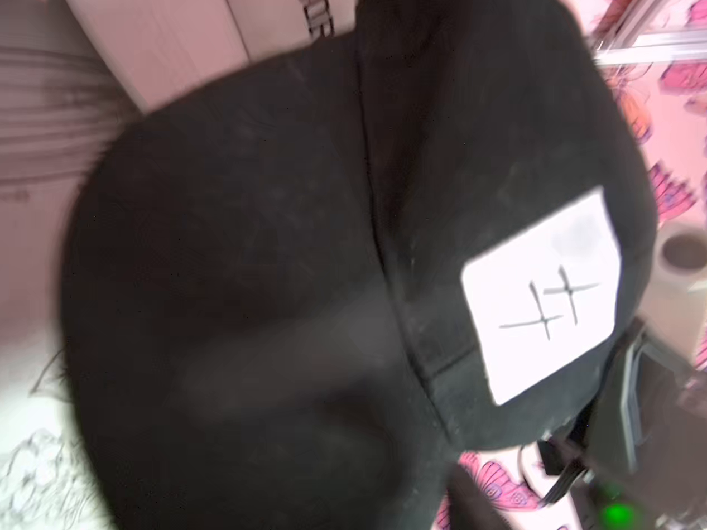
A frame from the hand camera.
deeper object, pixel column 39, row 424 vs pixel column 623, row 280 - Pixel column 39, row 424.
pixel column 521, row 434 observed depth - 8.0 centimetres.
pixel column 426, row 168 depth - 6.1 centimetres.
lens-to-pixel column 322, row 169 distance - 6.2 centimetres.
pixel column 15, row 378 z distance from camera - 11.1 centimetres.
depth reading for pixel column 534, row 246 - 6.7 centimetres.
